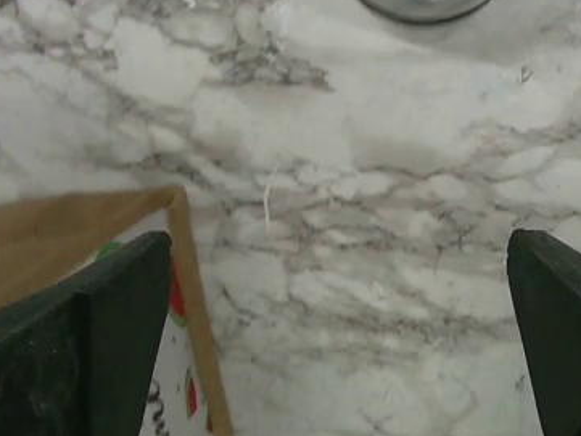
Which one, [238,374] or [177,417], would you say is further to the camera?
[238,374]

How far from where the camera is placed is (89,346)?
10.8 cm

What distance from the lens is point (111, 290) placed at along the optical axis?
117 mm

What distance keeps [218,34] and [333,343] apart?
0.619 ft

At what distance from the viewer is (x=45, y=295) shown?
0.362 ft

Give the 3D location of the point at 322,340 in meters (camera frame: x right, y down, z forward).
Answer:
(0.020, 0.071, 0.381)

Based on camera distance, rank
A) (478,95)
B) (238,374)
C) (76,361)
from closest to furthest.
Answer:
(76,361) < (478,95) < (238,374)

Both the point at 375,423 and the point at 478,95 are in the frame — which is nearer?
the point at 478,95

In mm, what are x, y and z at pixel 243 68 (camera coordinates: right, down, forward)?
(-25, -82, 348)

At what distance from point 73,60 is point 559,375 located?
0.329 metres

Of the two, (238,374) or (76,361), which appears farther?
(238,374)

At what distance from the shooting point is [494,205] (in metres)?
0.338

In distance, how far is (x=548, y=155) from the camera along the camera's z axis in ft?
1.067

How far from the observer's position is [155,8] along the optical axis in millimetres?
350

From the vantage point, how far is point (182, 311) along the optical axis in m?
0.377

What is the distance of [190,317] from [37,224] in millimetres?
98

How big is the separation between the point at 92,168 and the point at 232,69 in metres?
0.103

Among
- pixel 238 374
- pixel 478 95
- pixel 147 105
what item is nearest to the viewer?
pixel 478 95

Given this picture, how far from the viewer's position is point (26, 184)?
0.394 metres

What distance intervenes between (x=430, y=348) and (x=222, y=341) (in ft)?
0.406

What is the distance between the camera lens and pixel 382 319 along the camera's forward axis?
370mm

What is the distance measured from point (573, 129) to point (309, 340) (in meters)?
0.193

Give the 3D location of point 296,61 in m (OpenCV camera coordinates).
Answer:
(0.004, -0.085, 0.341)
